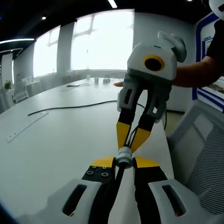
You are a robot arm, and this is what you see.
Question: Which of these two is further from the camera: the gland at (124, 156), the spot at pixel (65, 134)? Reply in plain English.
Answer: Farther: the spot at pixel (65, 134)

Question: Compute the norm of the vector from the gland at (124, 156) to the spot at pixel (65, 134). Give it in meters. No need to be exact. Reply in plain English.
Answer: Around 0.27 m, point to point.

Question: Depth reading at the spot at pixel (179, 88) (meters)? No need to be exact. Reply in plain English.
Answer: Estimated at 1.92 m.

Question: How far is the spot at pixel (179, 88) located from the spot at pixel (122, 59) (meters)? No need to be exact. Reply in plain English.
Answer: About 1.57 m, straight-line.

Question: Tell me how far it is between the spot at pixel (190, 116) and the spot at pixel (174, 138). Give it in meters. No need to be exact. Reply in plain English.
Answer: Around 0.09 m, point to point.

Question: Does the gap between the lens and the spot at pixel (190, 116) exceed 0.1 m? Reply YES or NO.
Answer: YES

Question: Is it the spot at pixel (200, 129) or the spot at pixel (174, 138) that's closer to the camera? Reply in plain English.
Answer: The closer one is the spot at pixel (200, 129).

